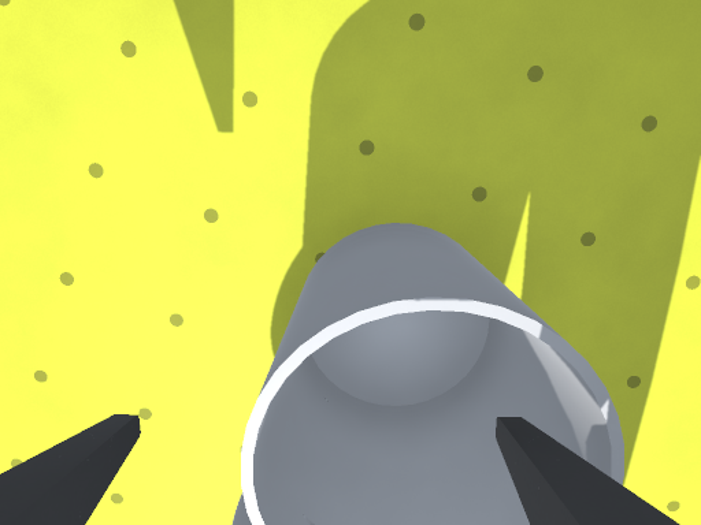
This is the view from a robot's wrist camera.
Input: Let me know the depth of the spot at column 683, row 275.
Output: 8.4 in.
Input: Let me know the depth of the mug at pixel column 411, row 393.
Output: 8.9 in.
Input: Let me know the depth of the spot at column 330, row 134.
Output: 8.0 in.
